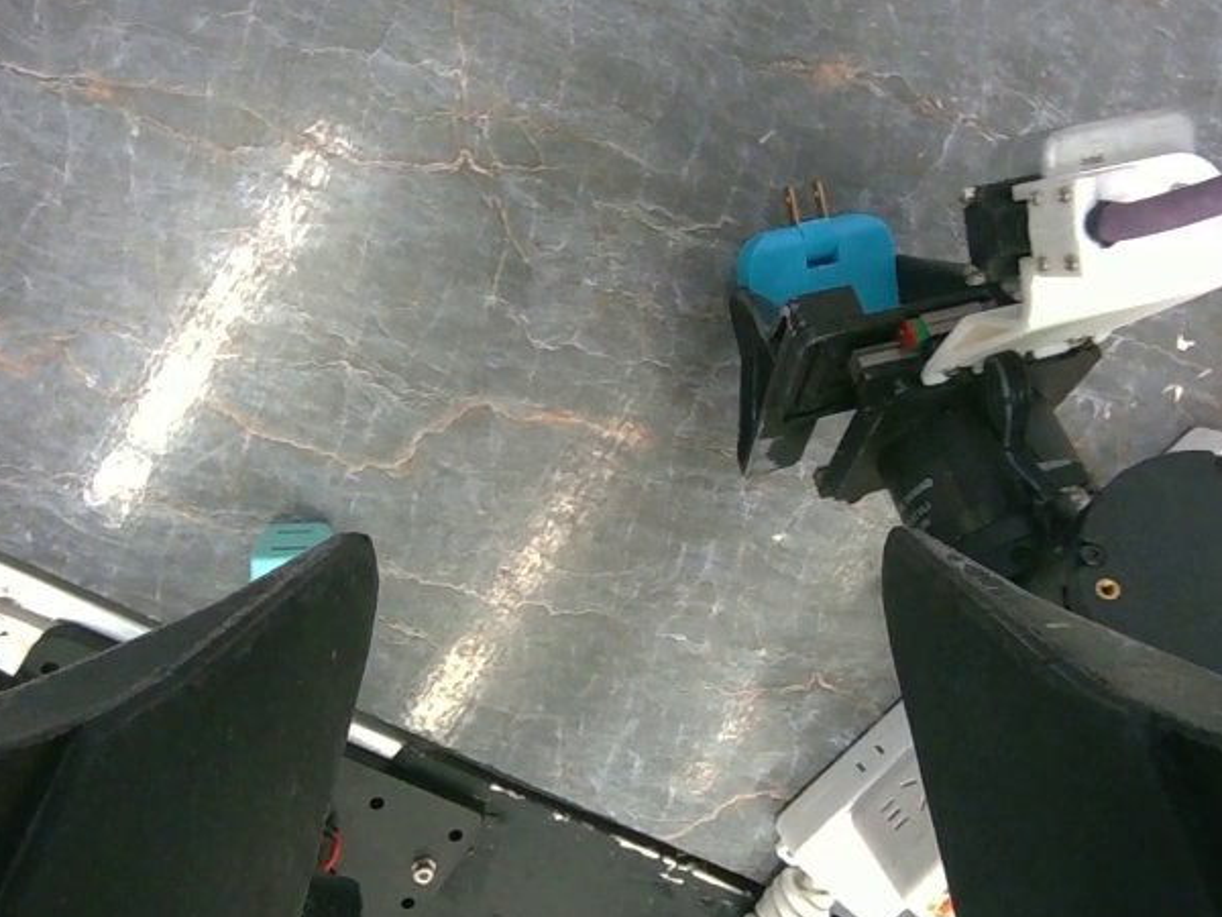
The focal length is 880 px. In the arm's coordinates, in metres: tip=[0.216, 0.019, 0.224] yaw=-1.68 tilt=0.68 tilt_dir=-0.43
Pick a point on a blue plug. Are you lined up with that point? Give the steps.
Blue plug: at (829, 251)
Going straight down, the gripper lands at: (498, 358)
Offset right in the image ≈ 0.125 m
Offset up in the image ≈ 0.042 m
Image right, in the arm's axes = (cos(yaw), sin(yaw)) = (cos(-1.68), sin(-1.68)) = (-0.109, -0.994)
Image up, in the arm's axes = (-sin(yaw), cos(yaw)) = (0.994, -0.109)
Move = offset right × image right + offset up × image up = 0.125 × (-0.109, -0.994) + 0.042 × (0.994, -0.109) = (0.028, -0.129) m
New position = tip + move = (0.216, 0.019) + (0.028, -0.129) = (0.244, -0.110) m
Distance to move = √(0.028² + (-0.129)²) = 0.132 m
Lined up (within 0.02 m)? 0.132 ≥ 0.02, so no
